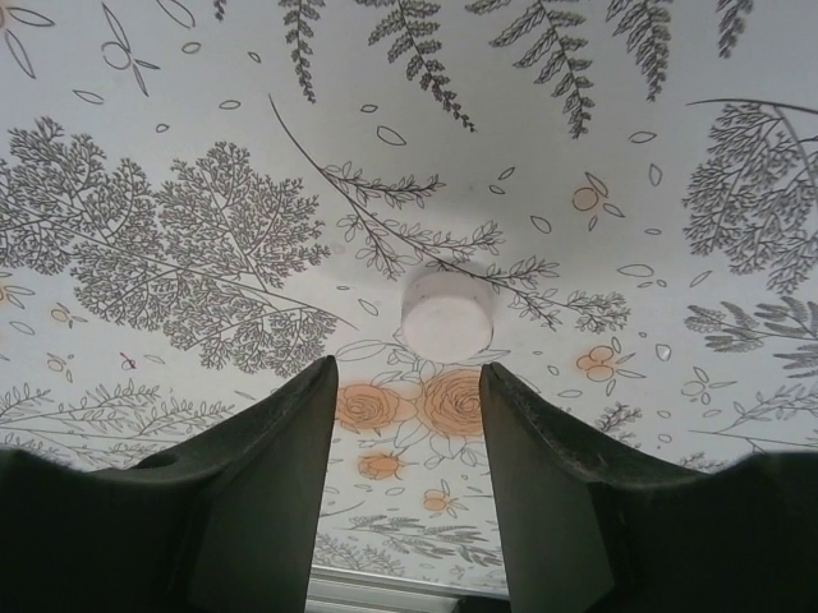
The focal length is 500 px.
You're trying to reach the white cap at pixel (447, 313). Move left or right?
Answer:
right
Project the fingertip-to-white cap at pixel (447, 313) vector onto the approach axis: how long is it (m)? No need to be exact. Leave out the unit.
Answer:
0.02
